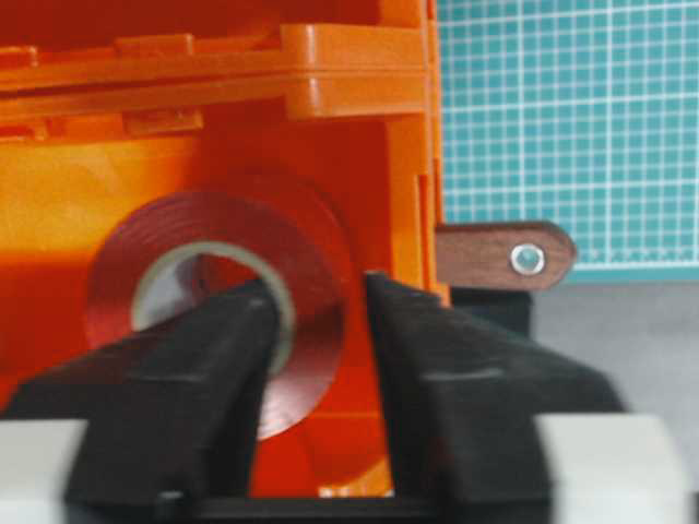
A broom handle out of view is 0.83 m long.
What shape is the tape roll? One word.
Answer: Round
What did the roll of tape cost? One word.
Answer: Unknown
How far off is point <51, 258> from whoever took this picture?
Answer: 24.9 cm
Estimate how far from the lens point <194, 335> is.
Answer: 11.2 cm
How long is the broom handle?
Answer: The broom handle is 0.83 m long.
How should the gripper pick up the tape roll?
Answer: Grip it gently by its rim and lift it straight up, clear of the bin's walls.
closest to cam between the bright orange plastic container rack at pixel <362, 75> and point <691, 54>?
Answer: the bright orange plastic container rack at pixel <362, 75>
